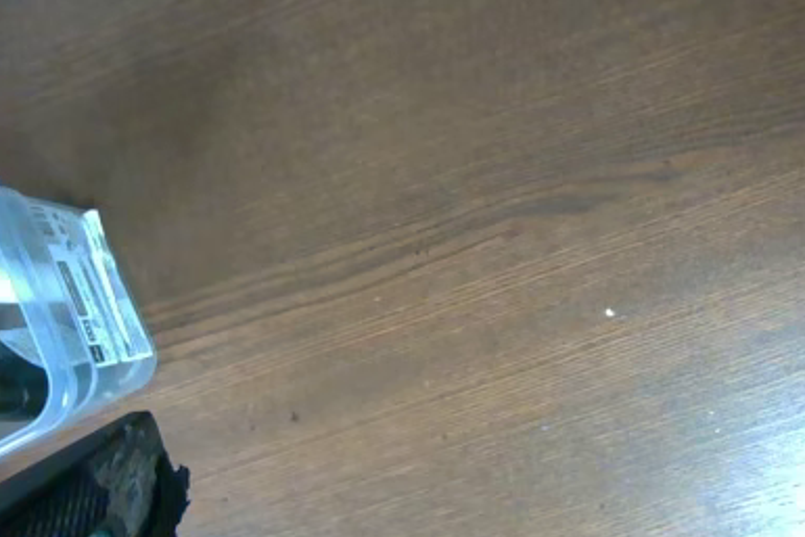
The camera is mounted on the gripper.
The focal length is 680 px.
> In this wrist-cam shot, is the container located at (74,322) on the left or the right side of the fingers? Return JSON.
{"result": "left"}
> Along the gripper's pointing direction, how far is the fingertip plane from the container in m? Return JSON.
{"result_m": 0.202}
